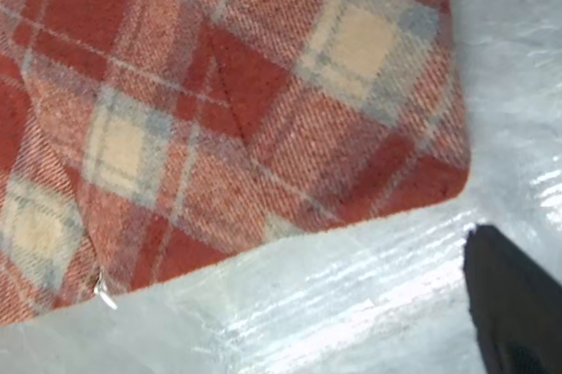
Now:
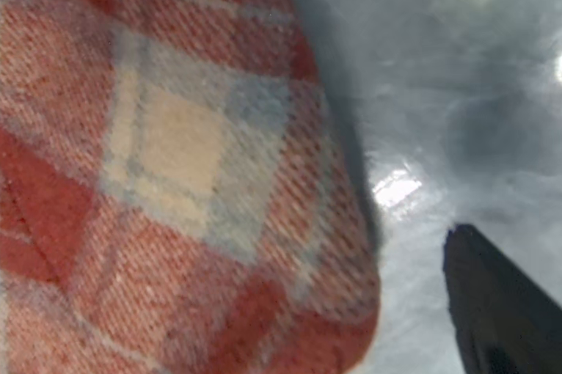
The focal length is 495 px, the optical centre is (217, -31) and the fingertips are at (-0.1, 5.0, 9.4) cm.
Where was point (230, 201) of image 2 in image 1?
[387, 82]
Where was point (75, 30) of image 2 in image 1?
out of view
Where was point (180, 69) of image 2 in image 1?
out of view
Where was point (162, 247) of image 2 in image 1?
[329, 114]
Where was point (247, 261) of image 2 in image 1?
[390, 124]
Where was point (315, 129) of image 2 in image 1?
[449, 45]
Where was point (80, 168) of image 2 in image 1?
[283, 56]
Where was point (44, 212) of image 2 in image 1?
[246, 86]
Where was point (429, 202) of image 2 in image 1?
[507, 115]
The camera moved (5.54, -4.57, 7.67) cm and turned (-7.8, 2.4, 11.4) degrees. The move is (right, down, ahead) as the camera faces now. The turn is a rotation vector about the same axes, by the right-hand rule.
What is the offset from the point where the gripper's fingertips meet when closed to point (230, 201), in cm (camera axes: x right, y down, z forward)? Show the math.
Match in image 1: (387, 82)
Lens distortion: small
With the camera's turn undone = (387, 82) rotated by (7.8, -2.4, -11.4) degrees = (373, -20)
Disparity in y = -20 − 201 = -221 px
Pixels from centre = -20 − (-31) = 11 px
Depth = (focal length × move down − pixels from centre × move ahead) ÷ disparity = (495 × (-4.57) − 11 × 7.67) ÷ (-221) = (-2262.15 − 84.37) ÷ (-221) = -2346.52 ÷ (-221) = 10.6 cm
Right of the camera ≈ 0.3 cm
Down from the camera ≈ 4.7 cm
Offset = (right, down, depth) − fingertips = (0.3, 4.7, 10.6) − (-0.1, 5.0, 9.4) = (0.4, -0.3, 1.2) cm
Between the fingers? maybe
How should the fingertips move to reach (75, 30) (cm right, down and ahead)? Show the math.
Match in image 1: out of view, so can't triangulate
Depth by eye ≈ 12.1 cm
Right of the camera = (x − centre x) × depth ÷ focal length = (75 − 217) × 12.1 ÷ 495 = -3.5 cm
Down from the camera = (y − centre y) × depth ÷ focal length = (30 − (-31)) × 12.1 ÷ 495 = 1.5 cm
Offset = (right, down, depth) − fingertips = (-3.5, 1.5, 12.1) − (-0.1, 5.0, 9.4) = (-3.4, -3.5, 2.7) cm
Between the fingers? no
